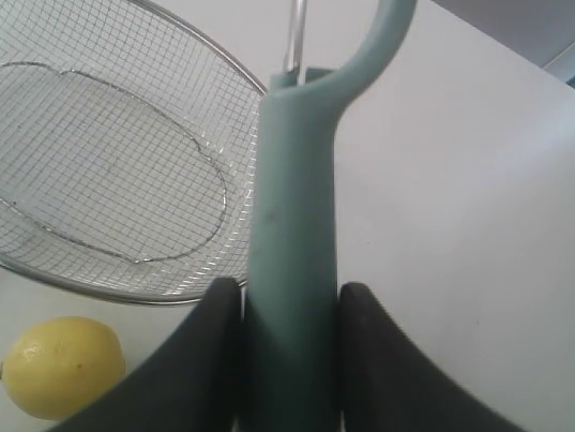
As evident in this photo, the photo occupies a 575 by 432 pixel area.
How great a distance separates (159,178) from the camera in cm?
41.8

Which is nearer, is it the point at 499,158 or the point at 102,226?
the point at 102,226

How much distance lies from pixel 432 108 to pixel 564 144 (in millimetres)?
164

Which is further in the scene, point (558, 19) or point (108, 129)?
point (558, 19)

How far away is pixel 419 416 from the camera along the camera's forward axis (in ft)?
0.23

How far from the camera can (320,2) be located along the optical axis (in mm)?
560

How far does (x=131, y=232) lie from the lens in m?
0.40

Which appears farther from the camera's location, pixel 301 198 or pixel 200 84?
pixel 200 84

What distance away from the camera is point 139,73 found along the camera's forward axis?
0.44m

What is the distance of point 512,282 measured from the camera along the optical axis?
1.596 feet

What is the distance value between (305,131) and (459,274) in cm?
39.8

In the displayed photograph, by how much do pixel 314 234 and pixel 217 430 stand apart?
0.04m

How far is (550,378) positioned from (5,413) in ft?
1.35

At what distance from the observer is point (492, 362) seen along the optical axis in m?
0.45

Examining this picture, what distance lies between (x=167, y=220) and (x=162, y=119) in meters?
0.09

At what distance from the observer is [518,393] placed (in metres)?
0.44

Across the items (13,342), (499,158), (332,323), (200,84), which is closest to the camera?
(332,323)

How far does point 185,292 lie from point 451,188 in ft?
0.95

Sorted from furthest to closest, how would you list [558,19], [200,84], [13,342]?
[558,19], [200,84], [13,342]

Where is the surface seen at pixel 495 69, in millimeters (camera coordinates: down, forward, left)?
(-169, 601, -239)

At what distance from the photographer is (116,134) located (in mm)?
422

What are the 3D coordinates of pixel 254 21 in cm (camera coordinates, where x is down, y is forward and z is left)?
(-19.4, 51.9, 3.3)

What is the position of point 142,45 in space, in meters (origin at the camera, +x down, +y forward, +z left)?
(-0.140, 0.427, 0.118)
